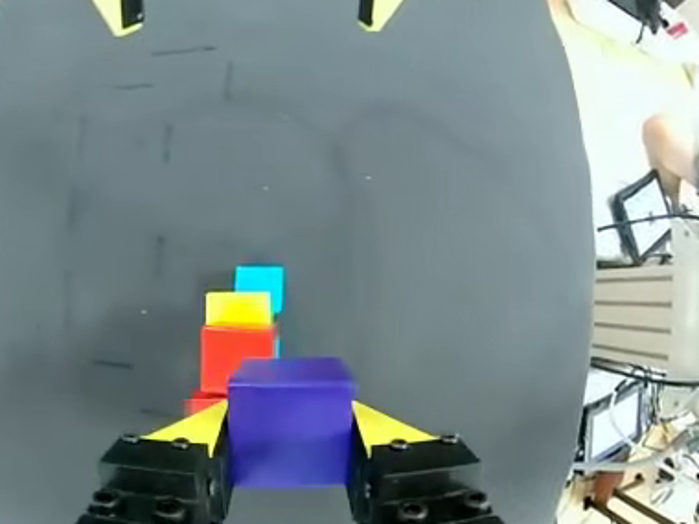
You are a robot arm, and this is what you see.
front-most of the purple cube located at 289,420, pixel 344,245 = the purple cube located at 289,420
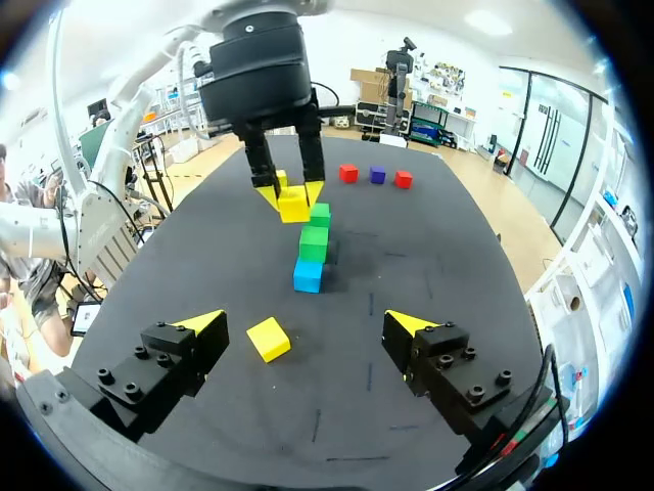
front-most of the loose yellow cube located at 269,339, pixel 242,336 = the loose yellow cube located at 269,339
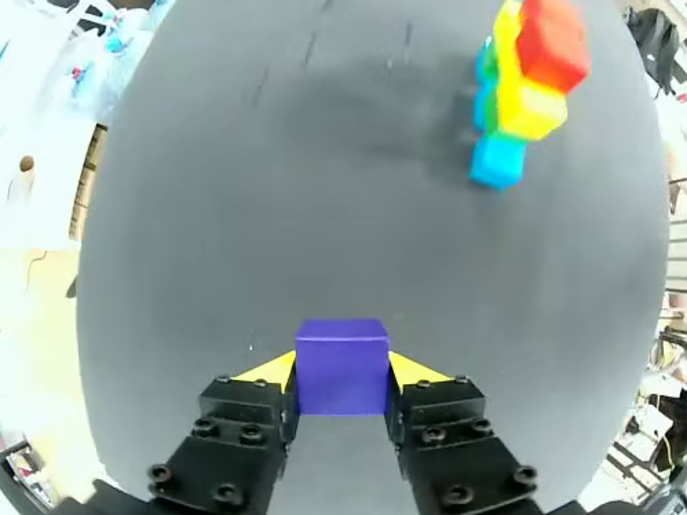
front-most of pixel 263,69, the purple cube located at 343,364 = the purple cube located at 343,364
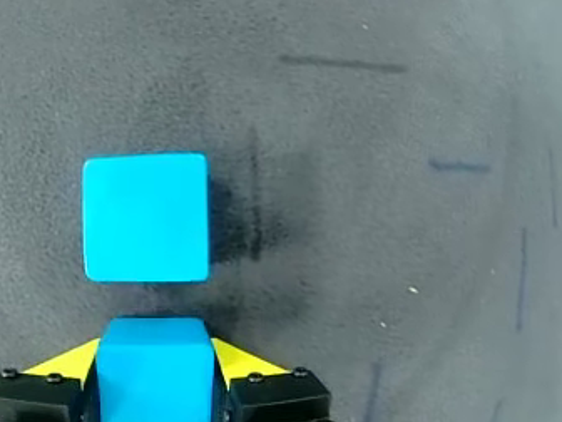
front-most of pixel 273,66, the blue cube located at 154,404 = the blue cube located at 154,404
